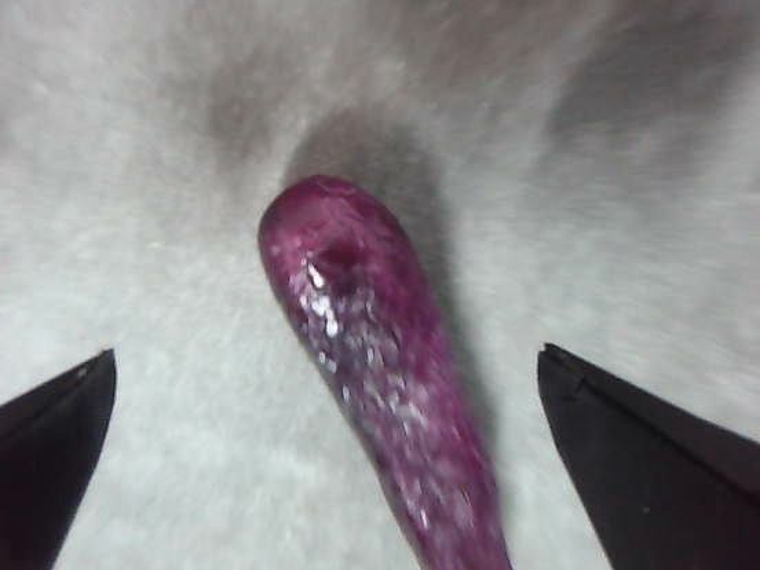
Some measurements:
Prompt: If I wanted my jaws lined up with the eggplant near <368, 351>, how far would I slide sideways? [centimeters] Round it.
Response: Right by 1 cm.

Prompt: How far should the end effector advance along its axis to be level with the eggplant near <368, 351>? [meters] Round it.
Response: 0.03 m.

